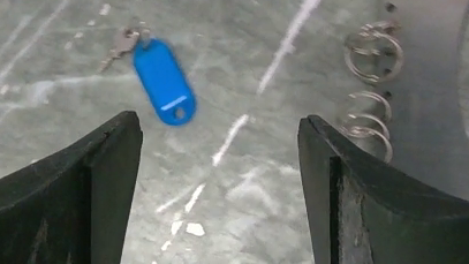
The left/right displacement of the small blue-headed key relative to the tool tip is 31 mm to the left.
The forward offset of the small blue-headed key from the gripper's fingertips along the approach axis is 56 mm.
